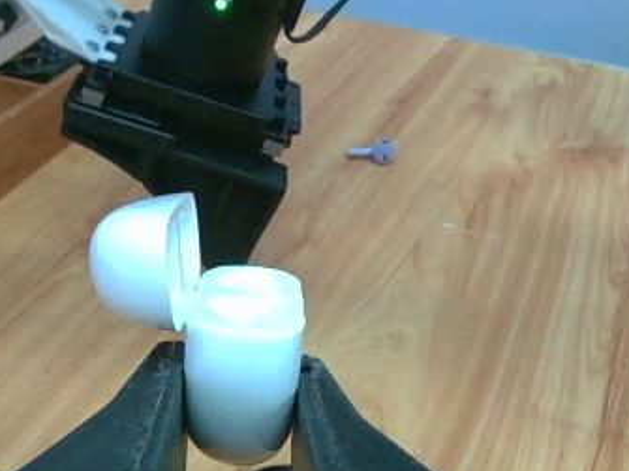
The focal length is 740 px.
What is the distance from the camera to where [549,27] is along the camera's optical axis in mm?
762

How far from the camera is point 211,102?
0.305 meters

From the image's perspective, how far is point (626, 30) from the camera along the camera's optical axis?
73.5cm

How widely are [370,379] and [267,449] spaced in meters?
0.240

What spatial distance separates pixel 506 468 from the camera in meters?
0.322

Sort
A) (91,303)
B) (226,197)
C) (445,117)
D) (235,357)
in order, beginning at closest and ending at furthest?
(235,357) → (226,197) → (91,303) → (445,117)

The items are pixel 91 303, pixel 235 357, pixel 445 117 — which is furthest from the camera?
pixel 445 117

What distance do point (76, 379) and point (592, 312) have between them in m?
0.274

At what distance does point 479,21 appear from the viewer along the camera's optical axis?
785 mm

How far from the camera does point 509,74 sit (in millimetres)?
647

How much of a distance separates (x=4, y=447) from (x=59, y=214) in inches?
7.09

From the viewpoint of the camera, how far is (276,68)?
35.8 cm

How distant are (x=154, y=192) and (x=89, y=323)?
0.305 feet

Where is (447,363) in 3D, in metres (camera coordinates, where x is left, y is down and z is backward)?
(-0.066, 0.064, -0.371)

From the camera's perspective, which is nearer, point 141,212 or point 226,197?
point 141,212

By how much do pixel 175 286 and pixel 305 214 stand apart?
1.145 feet

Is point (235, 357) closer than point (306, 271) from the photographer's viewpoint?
Yes

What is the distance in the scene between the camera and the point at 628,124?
1.909ft

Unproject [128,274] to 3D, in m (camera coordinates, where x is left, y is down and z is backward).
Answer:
(0.031, 0.007, -0.118)

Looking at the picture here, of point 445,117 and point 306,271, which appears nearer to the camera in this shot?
point 306,271

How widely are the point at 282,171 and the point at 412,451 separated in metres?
0.137

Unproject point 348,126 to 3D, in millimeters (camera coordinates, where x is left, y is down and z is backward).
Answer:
(-24, -81, -562)

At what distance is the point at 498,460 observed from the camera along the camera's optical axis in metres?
0.325
